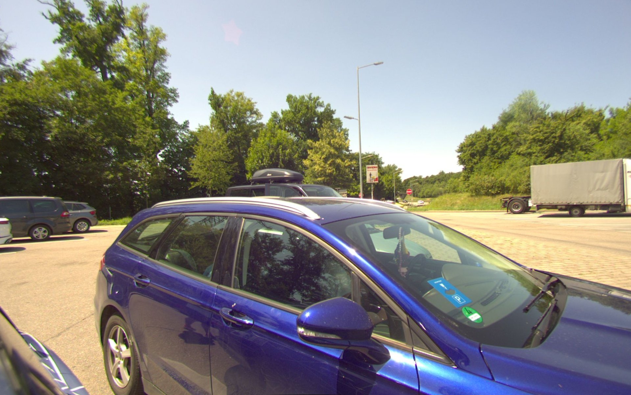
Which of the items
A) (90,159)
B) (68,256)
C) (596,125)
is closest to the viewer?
(68,256)

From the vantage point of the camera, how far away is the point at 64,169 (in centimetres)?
2372

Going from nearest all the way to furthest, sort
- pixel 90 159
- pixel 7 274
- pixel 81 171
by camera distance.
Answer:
pixel 7 274 → pixel 81 171 → pixel 90 159

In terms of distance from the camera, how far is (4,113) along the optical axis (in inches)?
804

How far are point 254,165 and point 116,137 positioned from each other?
43.4 ft

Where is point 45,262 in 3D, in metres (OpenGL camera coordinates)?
(-6.58, -1.59, -8.14)

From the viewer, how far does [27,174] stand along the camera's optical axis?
21645 mm

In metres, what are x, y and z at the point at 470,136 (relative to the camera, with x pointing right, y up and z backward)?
(24.36, 8.90, -50.03)

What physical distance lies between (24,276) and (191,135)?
43.9 metres

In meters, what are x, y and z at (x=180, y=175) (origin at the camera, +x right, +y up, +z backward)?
(-16.50, 2.58, -41.50)

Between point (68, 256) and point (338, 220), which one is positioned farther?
point (68, 256)

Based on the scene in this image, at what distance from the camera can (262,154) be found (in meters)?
35.0

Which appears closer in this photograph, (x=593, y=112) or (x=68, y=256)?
(x=68, y=256)

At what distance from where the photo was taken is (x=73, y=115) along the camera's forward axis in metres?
24.8

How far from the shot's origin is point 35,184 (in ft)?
72.4

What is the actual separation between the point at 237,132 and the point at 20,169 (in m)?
30.5

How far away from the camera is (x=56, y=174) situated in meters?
24.5

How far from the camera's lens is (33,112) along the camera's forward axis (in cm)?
2392

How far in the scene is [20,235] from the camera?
40.4 feet

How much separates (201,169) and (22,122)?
45.3ft

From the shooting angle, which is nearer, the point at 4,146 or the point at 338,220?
the point at 338,220

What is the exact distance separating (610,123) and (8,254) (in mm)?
50380

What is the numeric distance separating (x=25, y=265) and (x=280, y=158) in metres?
27.5
